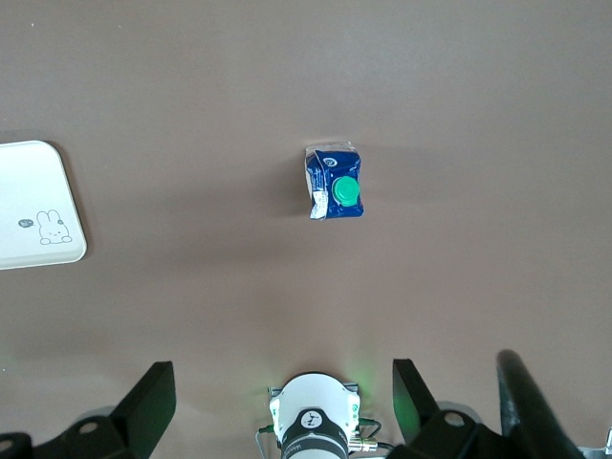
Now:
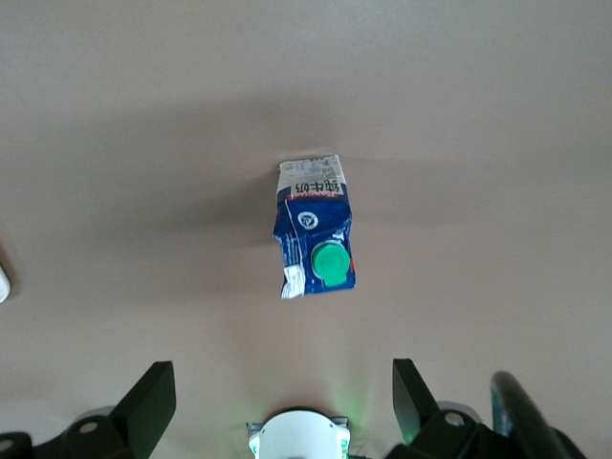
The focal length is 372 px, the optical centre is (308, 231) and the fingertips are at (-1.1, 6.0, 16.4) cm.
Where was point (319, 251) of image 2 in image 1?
[338, 181]
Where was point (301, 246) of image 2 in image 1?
[326, 176]
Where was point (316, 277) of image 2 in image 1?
[335, 202]
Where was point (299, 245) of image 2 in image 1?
[324, 175]
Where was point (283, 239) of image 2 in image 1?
[313, 170]
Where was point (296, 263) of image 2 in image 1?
[322, 189]
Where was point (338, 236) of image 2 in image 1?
[351, 172]
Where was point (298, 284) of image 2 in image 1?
[323, 205]
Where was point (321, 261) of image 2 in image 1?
[339, 187]
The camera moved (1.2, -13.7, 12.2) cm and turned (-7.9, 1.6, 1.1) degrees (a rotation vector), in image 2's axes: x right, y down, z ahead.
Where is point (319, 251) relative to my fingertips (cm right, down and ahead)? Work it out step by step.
Match in image 1: (338, 181)
Lens distortion: small
Corrected for the turn = (338, 181) rotated by (7.9, -1.6, -1.1) degrees = (327, 127)
Parallax in y = 127 - 251 = -124 px
Pixels from centre = 127 - 231 = -104 px
Depth = (focal length × move down - pixels from centre × move ahead) / parallax = (372 × (-13.7) - (-104) × 12.2) / (-124) = (-5096.4 - (-1268.8)) / (-124) = -3827.6 / (-124) = 30.9 cm
Right of the camera = (x - centre x) × depth / focal length = (319 - 308) × 30.9 / 372 = 0.9 cm
Down from the camera = (y - centre y) × depth / focal length = (251 - 231) × 30.9 / 372 = 1.7 cm
Offset = (right, down, depth) - fingertips = (0.9, 1.7, 30.9) - (-1.1, 6.0, 16.4) = (2.0, -4.3, 14.5) cm
Between the fingers? no
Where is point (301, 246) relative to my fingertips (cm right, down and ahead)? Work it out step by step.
Match in image 1: (326, 176)
Lens distortion: small
Corrected for the turn = (326, 176) rotated by (7.9, -1.6, -1.1) degrees = (314, 122)
Parallax in y = 122 - 246 = -124 px
Pixels from centre = 122 - 231 = -109 px
Depth = (focal length × move down - pixels from centre × move ahead) / parallax = (372 × (-13.7) - (-109) × 12.2) / (-124) = (-5096.4 - (-1329.8)) / (-124) = -3766.6 / (-124) = 30.4 cm
Right of the camera = (x - centre x) × depth / focal length = (301 - 308) × 30.4 / 372 = -0.6 cm
Down from the camera = (y - centre y) × depth / focal length = (246 - 231) × 30.4 / 372 = 1.2 cm
Offset = (right, down, depth) - fingertips = (-0.6, 1.2, 30.4) - (-1.1, 6.0, 16.4) = (0.5, -4.8, 14.0) cm
Between the fingers? no
